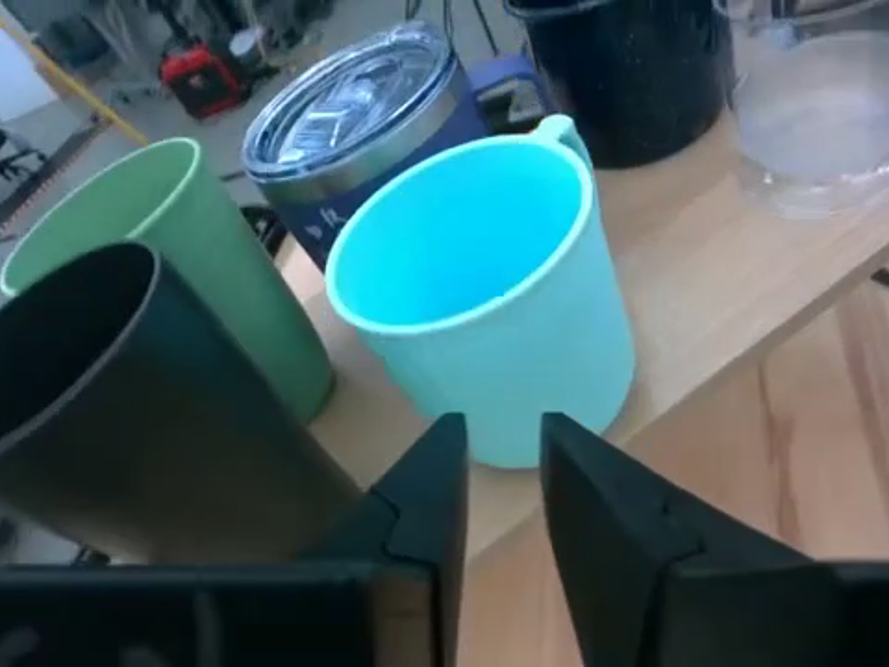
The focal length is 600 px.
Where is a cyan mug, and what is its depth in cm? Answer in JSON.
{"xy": [471, 280], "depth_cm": 23.3}
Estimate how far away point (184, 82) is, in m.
4.194
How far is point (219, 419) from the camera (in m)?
0.160
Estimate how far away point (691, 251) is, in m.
0.259
